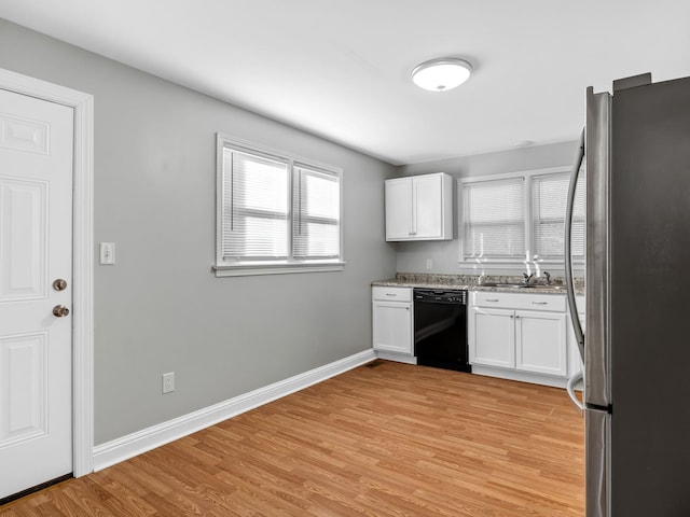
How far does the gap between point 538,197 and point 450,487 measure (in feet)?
10.9

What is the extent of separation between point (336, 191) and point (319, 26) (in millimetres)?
2240

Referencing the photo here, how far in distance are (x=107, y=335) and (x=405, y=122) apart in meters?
2.83

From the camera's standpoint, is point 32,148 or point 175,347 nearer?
point 32,148

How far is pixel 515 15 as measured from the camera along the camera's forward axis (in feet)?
6.68

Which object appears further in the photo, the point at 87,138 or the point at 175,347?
the point at 175,347

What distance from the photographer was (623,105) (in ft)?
4.21

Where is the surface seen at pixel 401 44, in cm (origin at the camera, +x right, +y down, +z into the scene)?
(32, -121, 232)

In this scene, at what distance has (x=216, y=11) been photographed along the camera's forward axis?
1989mm

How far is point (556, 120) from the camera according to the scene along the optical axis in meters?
3.60

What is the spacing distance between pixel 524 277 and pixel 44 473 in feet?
13.9

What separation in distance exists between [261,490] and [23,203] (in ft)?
6.27

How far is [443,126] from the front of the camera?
12.3ft

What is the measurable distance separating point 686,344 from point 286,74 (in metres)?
2.48

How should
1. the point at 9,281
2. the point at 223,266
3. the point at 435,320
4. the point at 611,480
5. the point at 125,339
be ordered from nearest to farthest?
the point at 611,480 < the point at 9,281 < the point at 125,339 < the point at 223,266 < the point at 435,320

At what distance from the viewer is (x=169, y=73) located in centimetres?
263

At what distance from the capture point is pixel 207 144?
2.97m

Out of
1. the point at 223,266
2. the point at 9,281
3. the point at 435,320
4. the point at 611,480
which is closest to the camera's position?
the point at 611,480

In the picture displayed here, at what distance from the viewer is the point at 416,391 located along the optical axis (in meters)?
3.67

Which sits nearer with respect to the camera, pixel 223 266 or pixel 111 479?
pixel 111 479

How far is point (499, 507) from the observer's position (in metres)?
1.95

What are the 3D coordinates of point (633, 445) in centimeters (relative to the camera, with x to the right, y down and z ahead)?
(88, 57, 125)

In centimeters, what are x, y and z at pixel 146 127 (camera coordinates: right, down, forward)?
(-126, -83, 259)
